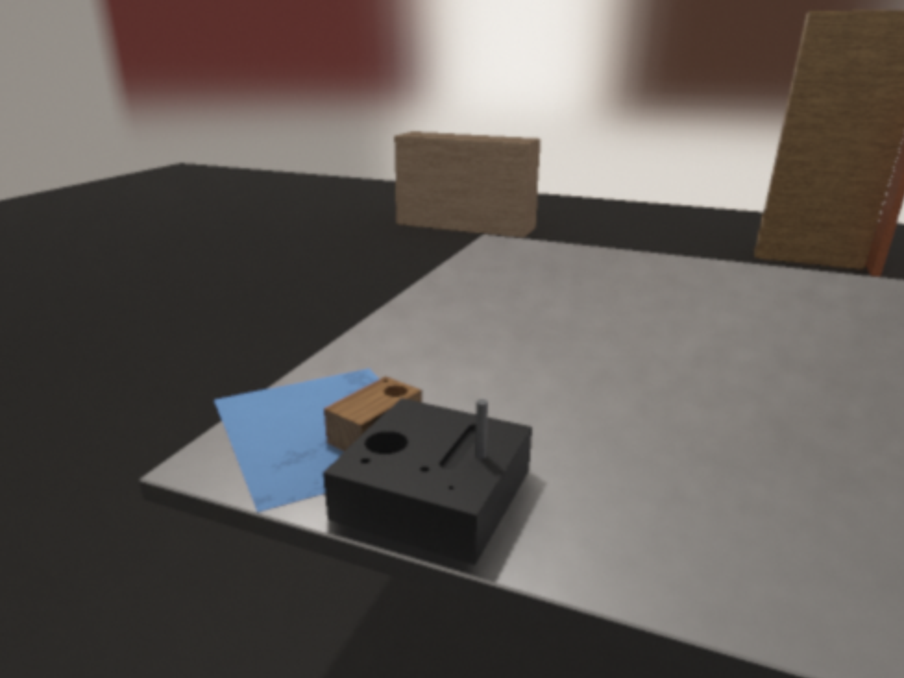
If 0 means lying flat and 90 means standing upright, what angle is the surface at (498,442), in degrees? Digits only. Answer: 0
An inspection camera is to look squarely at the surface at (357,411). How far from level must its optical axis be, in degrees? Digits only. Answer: 89
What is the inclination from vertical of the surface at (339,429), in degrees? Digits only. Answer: 0
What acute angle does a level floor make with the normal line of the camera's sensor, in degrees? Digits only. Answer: 24
